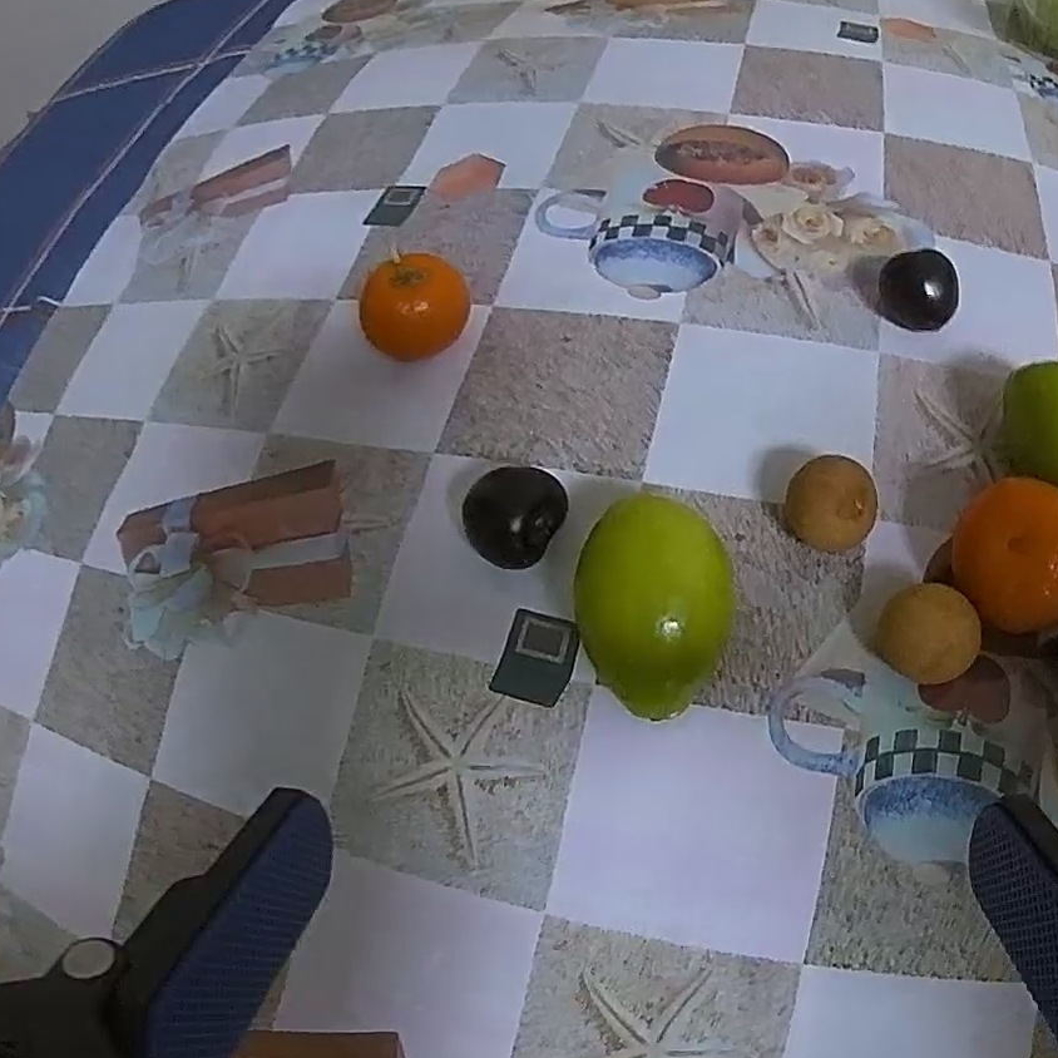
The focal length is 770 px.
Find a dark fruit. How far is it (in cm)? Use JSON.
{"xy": [515, 509], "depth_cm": 20.0}
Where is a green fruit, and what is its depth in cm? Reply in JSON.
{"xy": [654, 583], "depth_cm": 17.6}
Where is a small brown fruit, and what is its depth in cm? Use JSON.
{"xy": [829, 498], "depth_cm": 19.5}
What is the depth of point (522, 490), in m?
0.203
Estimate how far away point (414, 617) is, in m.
0.213
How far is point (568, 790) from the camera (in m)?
0.192
